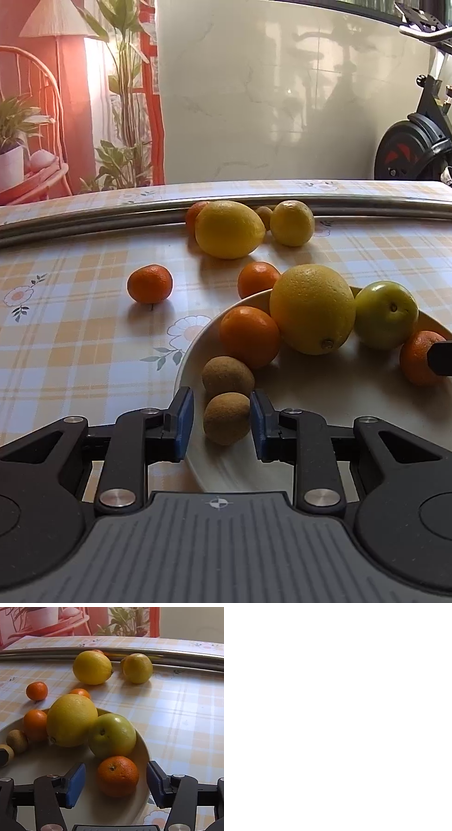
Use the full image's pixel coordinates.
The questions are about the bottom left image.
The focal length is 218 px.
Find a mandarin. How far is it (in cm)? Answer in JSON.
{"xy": [118, 775], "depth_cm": 17.4}
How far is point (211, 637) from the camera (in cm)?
127.4
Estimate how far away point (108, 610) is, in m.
0.963
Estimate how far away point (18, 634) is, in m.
0.742
